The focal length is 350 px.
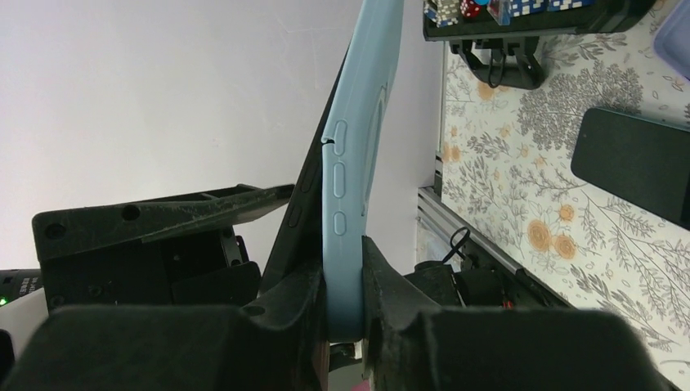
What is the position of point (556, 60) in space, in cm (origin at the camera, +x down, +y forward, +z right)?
(-14.3, 37.1, 22.4)

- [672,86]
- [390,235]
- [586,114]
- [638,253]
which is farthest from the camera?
[390,235]

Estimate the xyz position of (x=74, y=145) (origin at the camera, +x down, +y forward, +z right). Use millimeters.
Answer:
(-87, 612, -469)

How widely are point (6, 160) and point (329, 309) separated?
758 mm

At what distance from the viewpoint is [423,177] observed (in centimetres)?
78.4

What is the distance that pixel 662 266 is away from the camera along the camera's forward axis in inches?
11.39

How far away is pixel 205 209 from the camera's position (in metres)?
0.162

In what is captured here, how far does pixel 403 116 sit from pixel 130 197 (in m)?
0.552

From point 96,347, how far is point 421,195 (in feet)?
2.544

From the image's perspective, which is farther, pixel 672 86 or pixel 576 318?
pixel 672 86

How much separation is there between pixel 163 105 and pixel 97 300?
53.1cm

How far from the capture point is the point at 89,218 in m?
0.166

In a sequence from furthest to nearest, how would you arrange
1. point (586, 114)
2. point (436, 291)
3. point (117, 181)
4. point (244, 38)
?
1. point (117, 181)
2. point (244, 38)
3. point (436, 291)
4. point (586, 114)

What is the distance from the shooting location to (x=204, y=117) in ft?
2.101

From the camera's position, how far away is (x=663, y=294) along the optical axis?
11.45 inches

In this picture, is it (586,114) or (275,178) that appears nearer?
(586,114)

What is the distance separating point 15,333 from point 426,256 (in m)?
0.717

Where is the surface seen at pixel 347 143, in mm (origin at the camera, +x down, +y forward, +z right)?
(-17, 116, 1)

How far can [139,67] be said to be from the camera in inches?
23.25

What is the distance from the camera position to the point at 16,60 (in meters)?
0.552

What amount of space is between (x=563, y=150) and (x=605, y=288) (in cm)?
14.6

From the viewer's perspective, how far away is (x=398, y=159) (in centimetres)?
75.6
